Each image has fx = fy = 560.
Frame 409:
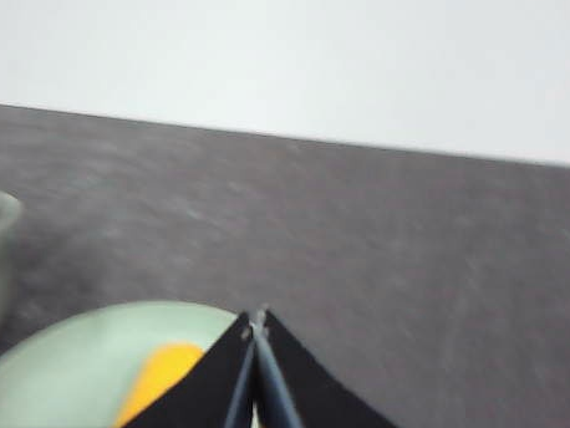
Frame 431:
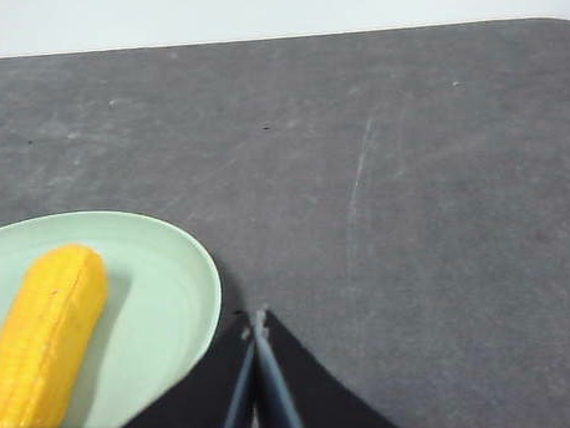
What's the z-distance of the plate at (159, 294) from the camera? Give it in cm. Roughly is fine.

About 32 cm

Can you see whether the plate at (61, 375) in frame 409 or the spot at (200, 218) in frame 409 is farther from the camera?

The spot at (200, 218) in frame 409

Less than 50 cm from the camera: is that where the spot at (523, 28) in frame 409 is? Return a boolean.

False

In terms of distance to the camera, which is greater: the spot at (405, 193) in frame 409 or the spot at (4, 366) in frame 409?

The spot at (405, 193) in frame 409

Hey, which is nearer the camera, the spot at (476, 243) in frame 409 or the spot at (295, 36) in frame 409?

The spot at (476, 243) in frame 409

